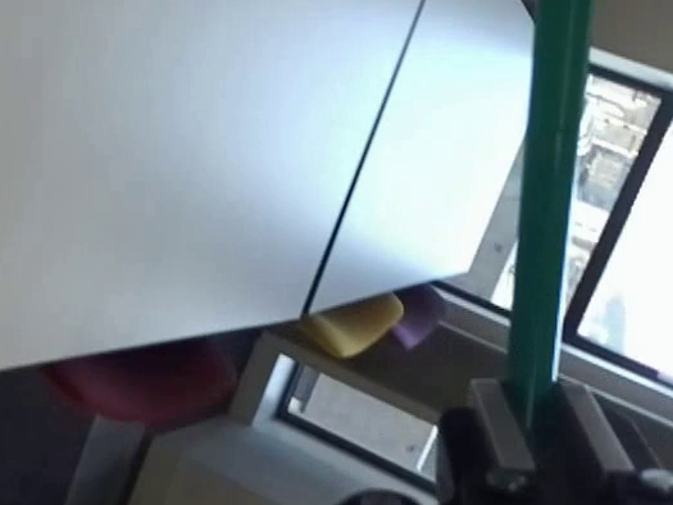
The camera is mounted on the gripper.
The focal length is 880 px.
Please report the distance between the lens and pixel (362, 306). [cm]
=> Pixel (362, 306) sits about 197.5 cm away.
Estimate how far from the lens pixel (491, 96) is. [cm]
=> Roughly 226.8 cm.
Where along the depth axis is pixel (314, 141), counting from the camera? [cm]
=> Looks like 130.5 cm.
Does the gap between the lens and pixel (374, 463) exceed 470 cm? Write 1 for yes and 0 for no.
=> 0
